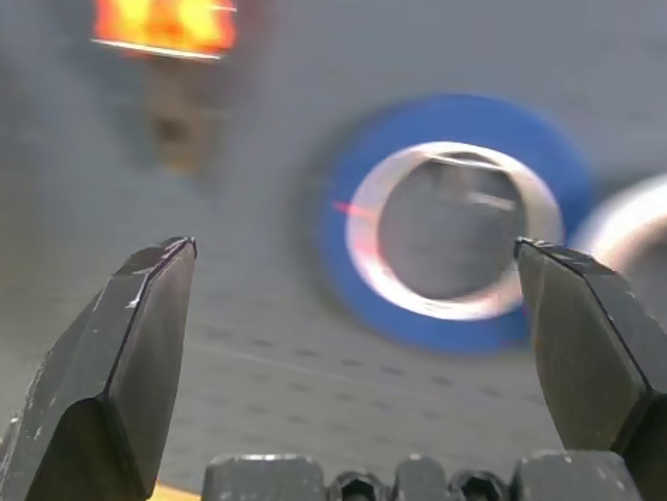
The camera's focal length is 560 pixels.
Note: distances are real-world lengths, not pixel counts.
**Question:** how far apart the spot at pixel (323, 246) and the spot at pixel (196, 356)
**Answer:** around 11 cm

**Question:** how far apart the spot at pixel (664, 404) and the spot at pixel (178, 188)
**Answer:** around 23 cm

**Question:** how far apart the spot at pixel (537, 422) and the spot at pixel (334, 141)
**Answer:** around 17 cm

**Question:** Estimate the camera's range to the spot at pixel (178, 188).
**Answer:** around 26 cm

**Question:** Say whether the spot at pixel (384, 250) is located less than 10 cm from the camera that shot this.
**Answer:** nope

